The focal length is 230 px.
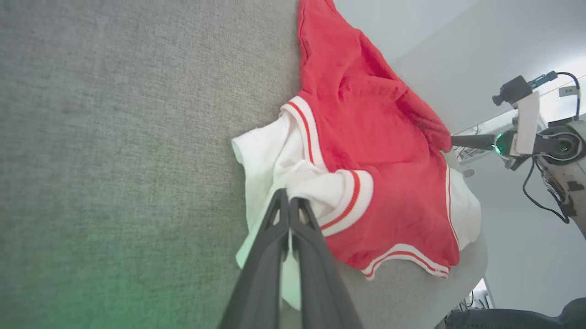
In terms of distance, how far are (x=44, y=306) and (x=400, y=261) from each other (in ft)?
0.787

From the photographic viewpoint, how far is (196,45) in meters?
0.136

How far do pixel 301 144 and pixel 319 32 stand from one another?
0.135m

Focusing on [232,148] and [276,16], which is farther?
[276,16]

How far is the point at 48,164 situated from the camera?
80 mm

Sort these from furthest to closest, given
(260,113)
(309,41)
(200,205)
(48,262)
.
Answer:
(309,41)
(260,113)
(200,205)
(48,262)

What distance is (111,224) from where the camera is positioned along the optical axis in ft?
0.286

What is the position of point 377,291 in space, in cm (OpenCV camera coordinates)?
(7.0, 10.8, 17.9)

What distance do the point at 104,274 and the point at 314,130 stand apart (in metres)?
0.126

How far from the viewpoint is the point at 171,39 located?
0.416 feet

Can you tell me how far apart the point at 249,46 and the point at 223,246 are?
137 millimetres

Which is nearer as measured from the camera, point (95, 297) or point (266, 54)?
point (95, 297)

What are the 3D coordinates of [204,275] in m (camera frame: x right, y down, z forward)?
(-0.040, 0.055, 0.103)

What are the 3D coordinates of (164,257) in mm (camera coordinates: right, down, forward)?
(-54, 43, 95)

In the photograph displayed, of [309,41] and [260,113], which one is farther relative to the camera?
[309,41]

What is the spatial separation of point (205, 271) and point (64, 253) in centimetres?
5.3

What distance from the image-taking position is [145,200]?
0.096 meters

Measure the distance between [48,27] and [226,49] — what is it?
0.286 ft

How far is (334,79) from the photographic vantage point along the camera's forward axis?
0.625ft

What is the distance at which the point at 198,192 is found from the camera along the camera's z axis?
0.363ft

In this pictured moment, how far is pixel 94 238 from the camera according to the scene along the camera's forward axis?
0.083 metres

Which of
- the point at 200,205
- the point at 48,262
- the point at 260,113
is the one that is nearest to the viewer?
the point at 48,262

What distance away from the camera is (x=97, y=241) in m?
0.083
